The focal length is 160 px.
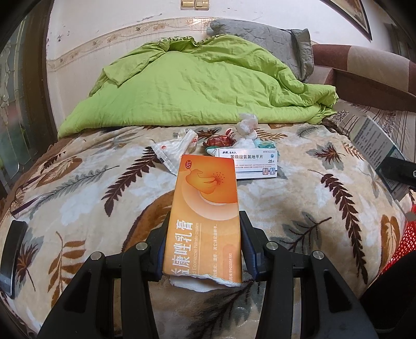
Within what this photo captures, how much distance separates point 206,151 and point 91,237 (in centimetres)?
26.7

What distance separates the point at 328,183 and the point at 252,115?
21.7cm

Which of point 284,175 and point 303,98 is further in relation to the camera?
point 303,98

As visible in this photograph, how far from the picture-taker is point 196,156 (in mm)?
138

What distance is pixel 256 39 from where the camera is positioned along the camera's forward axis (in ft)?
2.06

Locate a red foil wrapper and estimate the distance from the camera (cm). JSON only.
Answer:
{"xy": [219, 142], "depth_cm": 34.2}

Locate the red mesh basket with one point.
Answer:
(403, 244)

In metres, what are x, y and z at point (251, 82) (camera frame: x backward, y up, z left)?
(-0.611, 0.404, -0.198)

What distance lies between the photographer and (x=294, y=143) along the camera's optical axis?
40.1 centimetres

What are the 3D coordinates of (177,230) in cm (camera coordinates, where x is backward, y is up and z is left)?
(-9.2, -3.4, 1.8)

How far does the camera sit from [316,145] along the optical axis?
39.9 cm

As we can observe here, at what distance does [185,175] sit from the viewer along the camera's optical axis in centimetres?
12.3

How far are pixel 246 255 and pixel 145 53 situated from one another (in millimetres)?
816

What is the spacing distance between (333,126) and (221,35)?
718 millimetres

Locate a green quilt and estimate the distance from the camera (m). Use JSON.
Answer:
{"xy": [197, 83], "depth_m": 0.559}

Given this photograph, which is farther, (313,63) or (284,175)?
(313,63)

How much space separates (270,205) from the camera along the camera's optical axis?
21.3 centimetres

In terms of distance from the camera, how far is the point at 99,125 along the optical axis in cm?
48.3

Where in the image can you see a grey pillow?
[263, 36]

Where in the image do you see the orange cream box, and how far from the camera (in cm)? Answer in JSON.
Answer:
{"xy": [207, 217], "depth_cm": 10.1}

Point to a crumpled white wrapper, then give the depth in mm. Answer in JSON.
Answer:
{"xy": [177, 151], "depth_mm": 288}

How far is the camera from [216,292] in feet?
0.40

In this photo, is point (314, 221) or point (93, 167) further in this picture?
point (93, 167)
